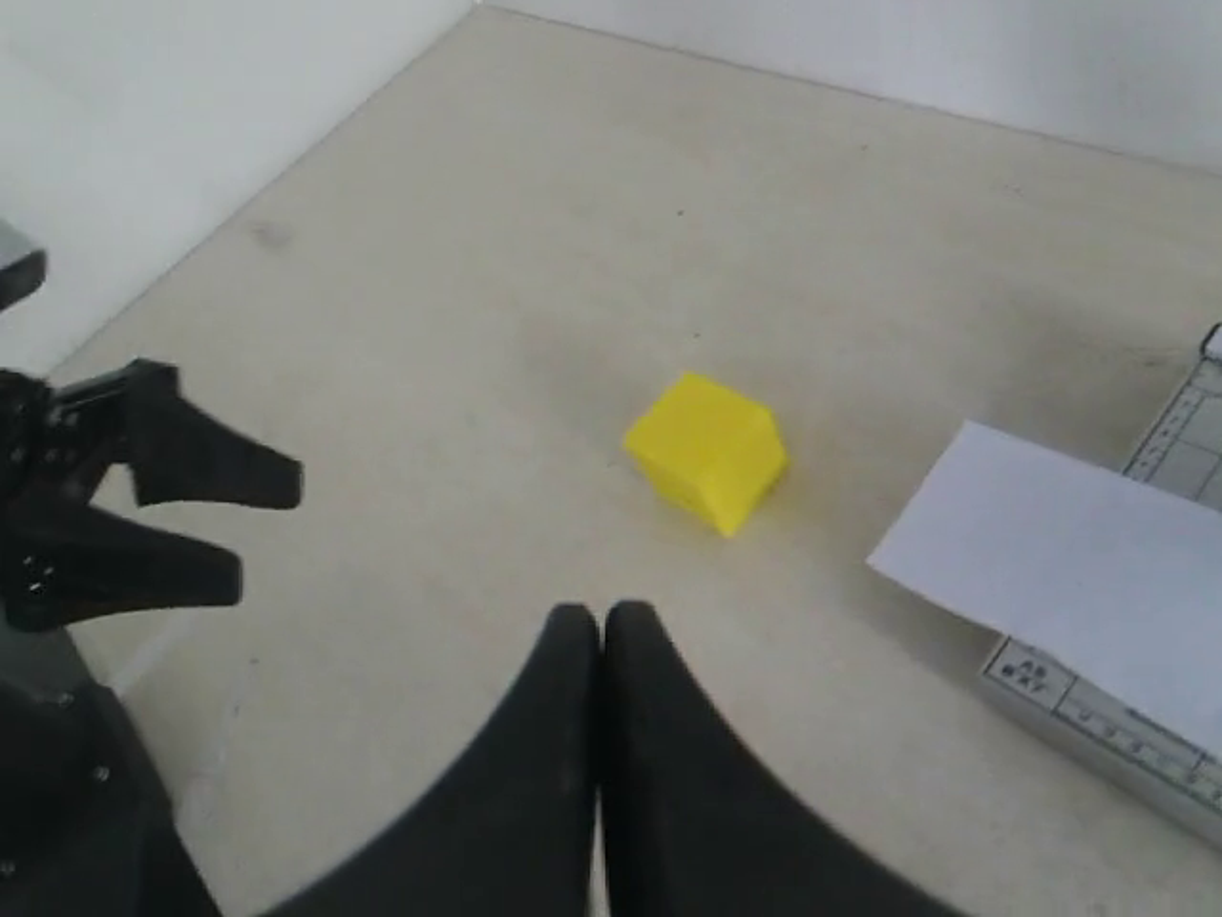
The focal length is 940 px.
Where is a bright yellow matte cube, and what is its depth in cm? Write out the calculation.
Location: (707, 444)
Endpoints: (653, 405), (765, 490)
Apparent size = sqrt((765 - 653)**2 + (490 - 405)**2) = 141 px
Physical size ~ 8.1 cm
Distance = focal length * physical size / apparent size = 940 * 8.1 / 141 = 54.0 cm
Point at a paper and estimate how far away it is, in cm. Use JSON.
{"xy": [1041, 545], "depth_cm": 43.7}
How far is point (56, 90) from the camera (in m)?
0.854
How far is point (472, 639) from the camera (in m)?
0.566
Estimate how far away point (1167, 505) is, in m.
0.429
